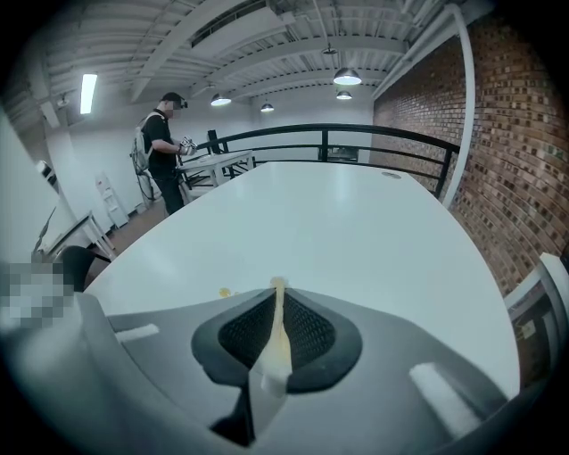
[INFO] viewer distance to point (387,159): 261.2 centimetres
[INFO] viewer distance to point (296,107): 407.7 centimetres
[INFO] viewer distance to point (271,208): 22.5 centimetres
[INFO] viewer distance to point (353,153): 462.2 centimetres
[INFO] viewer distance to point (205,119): 322.0 centimetres
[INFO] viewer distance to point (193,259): 14.3 centimetres
